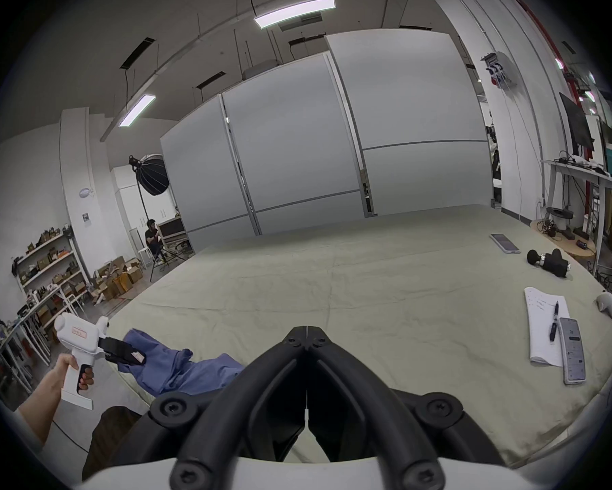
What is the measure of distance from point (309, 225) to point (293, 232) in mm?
471

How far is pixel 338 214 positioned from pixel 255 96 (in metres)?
1.27

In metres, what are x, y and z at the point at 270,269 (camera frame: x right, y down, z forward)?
(-0.145, 0.098, 0.763)

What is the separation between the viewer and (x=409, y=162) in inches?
49.98

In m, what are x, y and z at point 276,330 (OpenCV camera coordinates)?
(-0.073, 0.207, 0.437)

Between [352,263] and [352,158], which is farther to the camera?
[352,158]

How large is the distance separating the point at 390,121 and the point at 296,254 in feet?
4.06

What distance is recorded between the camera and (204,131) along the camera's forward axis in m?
1.50

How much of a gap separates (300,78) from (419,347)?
1.80 meters

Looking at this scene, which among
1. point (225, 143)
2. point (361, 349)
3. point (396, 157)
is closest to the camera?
point (361, 349)

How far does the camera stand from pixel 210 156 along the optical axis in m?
1.59

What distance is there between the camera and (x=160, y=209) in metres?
5.55

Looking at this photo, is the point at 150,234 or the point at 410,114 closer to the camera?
the point at 410,114

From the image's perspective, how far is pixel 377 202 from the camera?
1.44 m

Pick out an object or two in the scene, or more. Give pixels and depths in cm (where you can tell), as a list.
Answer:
- phone (574, 355)
- cover (385, 298): 44.1 cm

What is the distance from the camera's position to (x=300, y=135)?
1387 millimetres

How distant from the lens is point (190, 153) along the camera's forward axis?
1.62 metres

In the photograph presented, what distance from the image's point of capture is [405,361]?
272mm
